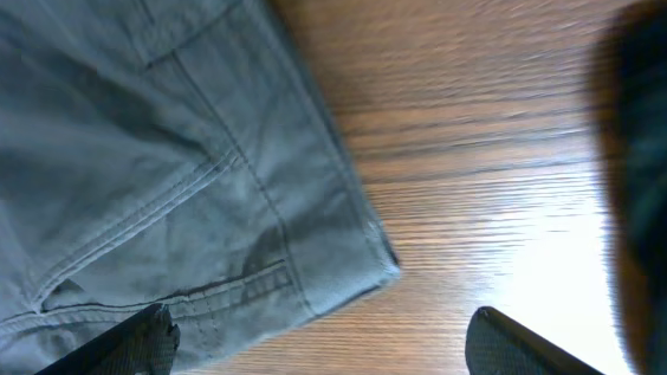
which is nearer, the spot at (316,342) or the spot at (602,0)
The spot at (602,0)
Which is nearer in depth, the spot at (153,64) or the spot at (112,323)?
The spot at (153,64)
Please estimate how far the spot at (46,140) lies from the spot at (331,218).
5.1 in
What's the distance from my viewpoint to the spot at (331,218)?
5.6 in
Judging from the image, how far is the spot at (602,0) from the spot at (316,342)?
6.9 in
